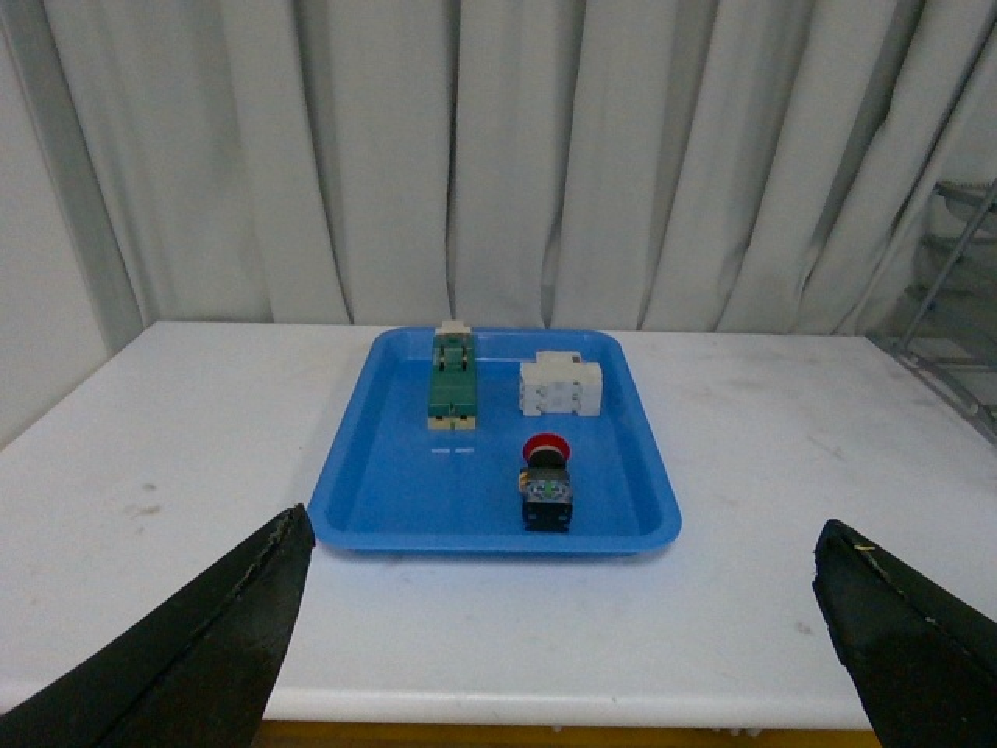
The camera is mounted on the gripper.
Prompt: Does the blue tray at (407, 486) lie closer than 30 centimeters to the tips of the claw? Reply YES or NO.
Response: NO

